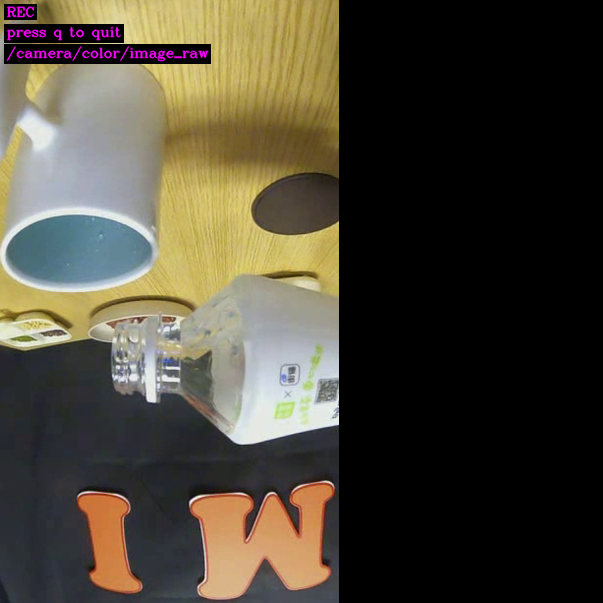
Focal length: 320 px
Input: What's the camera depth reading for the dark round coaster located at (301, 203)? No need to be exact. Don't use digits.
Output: ten inches
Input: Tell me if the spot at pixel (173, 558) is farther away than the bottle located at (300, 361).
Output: yep
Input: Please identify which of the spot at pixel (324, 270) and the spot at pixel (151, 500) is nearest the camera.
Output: the spot at pixel (324, 270)
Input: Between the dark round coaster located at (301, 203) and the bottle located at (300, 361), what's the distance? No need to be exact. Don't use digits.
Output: nine inches
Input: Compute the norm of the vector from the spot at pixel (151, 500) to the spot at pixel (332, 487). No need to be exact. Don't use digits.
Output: nineteen inches
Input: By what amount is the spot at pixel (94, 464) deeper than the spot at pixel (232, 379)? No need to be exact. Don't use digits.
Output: twenty-four inches
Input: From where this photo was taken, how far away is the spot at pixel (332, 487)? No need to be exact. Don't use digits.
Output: twenty-one inches
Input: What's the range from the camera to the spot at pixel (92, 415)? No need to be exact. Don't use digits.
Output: twenty-eight inches
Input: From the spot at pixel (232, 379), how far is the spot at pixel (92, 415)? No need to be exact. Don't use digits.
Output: twenty-eight inches
